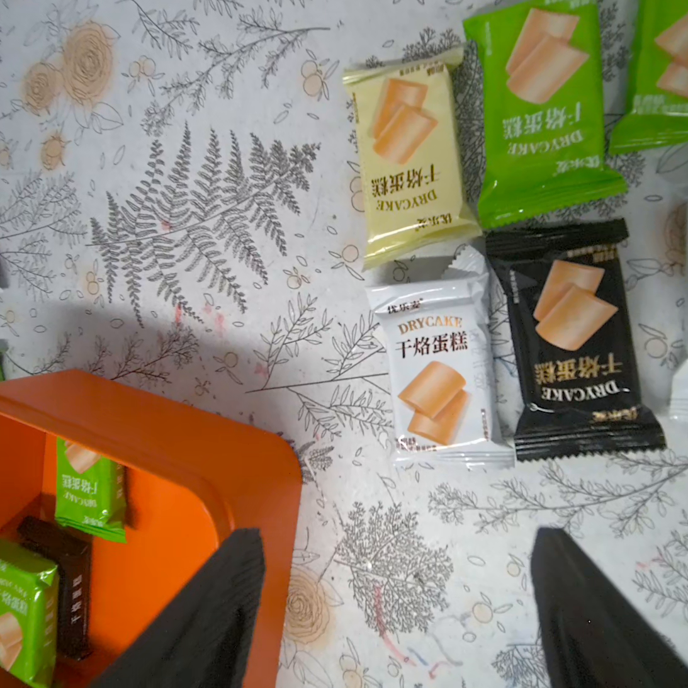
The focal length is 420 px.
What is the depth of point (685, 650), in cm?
17.1
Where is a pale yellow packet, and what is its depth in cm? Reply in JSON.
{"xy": [409, 154], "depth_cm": 18.0}
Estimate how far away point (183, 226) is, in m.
0.236
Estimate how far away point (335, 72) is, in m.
0.204
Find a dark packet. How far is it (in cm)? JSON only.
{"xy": [68, 579], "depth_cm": 24.9}
